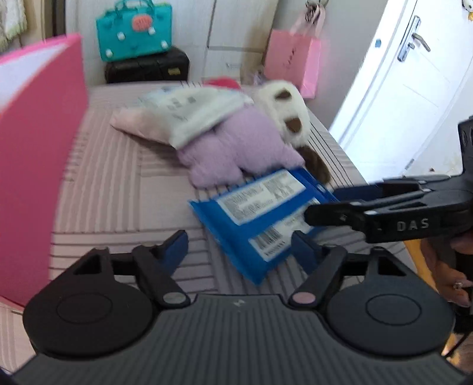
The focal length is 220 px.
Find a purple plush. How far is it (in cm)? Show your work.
Location: (247, 142)
Opposite edges: (180, 161), (279, 135)
Span in the image = sqrt((279 - 180)^2 + (161 - 135)^2) = 102 px
True span: about 10.2 cm
Depth = focal length * true span / span in the image = 220 * 10.2 / 102 = 22.0 cm
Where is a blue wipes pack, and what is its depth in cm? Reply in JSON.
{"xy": [253, 221], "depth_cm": 17.5}
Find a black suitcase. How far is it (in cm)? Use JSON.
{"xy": [170, 66], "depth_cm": 75.8}
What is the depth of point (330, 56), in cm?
69.8
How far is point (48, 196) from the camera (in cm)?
13.5
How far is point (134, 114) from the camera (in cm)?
20.5
